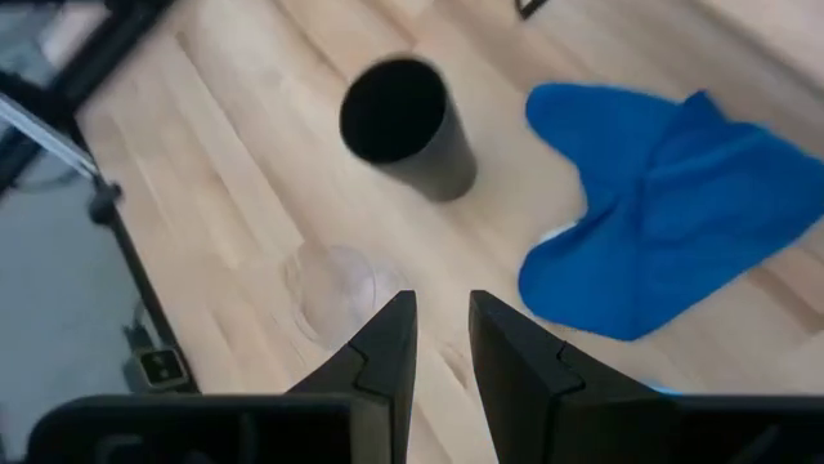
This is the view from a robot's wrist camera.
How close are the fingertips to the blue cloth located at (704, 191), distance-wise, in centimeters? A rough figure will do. 28
